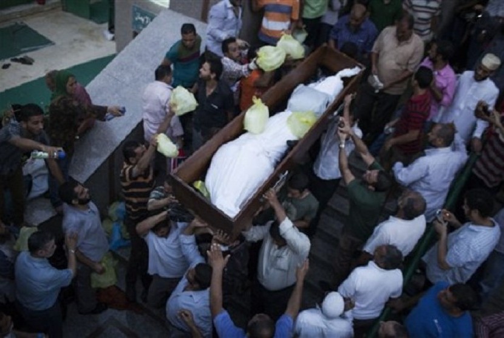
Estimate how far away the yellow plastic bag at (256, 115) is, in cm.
436.7
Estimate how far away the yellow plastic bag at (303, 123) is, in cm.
437.5
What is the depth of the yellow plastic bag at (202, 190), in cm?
400.8
